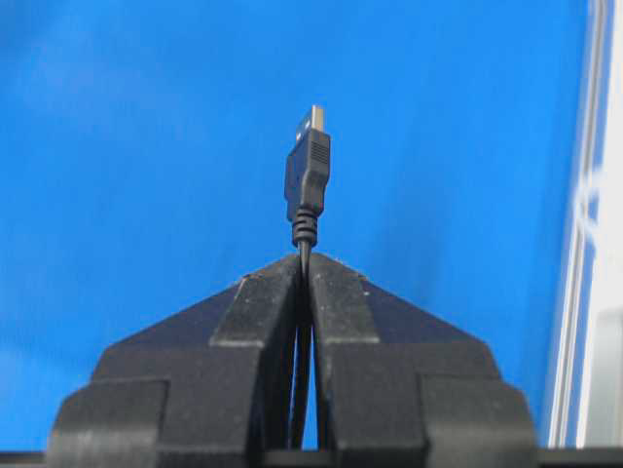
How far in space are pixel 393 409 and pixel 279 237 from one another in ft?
0.53

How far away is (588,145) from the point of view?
0.25 metres

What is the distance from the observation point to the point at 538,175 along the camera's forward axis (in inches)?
10.06

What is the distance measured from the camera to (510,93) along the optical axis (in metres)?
0.27

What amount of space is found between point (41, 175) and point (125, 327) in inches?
2.76

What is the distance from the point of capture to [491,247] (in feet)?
0.79

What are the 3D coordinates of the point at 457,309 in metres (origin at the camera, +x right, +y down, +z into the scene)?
(0.054, 0.024, 0.229)

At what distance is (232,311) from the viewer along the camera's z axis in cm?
11.2

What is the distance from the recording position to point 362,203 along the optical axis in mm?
245

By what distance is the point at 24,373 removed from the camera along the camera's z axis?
8.15 inches

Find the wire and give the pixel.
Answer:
[303,323]

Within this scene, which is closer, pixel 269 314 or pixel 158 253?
pixel 269 314

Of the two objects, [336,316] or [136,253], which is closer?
[336,316]

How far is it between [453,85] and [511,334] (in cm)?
11.1

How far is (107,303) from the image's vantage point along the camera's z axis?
0.721 feet

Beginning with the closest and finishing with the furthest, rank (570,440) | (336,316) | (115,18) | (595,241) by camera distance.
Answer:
(336,316) < (570,440) < (595,241) < (115,18)

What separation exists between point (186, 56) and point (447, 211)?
0.13 metres

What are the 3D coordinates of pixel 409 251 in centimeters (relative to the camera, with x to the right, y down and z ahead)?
(3.8, 0.3, 23.7)
